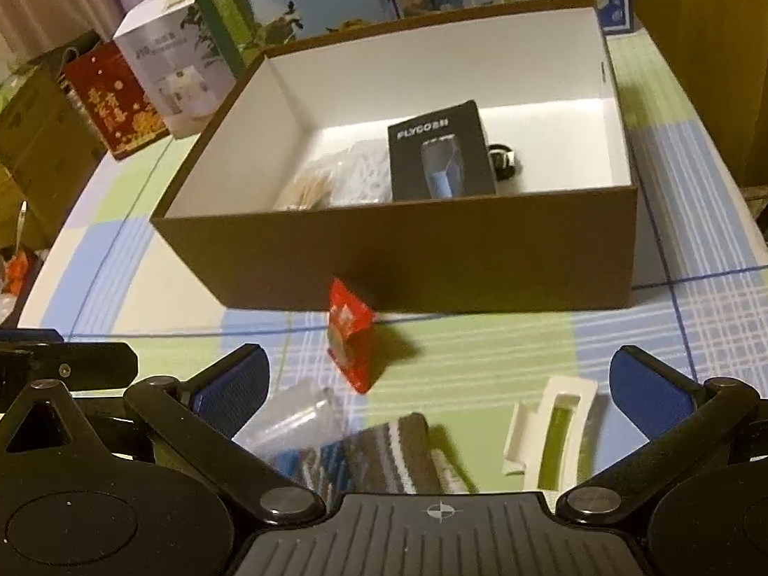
Prompt: Would denying that the red candy wrapper is to the left of the white plastic clip be a mistake?
Response: Yes

Prompt: Is a leftward sweep from the image centre the one that risks meeting the white plastic clip?
Response: No

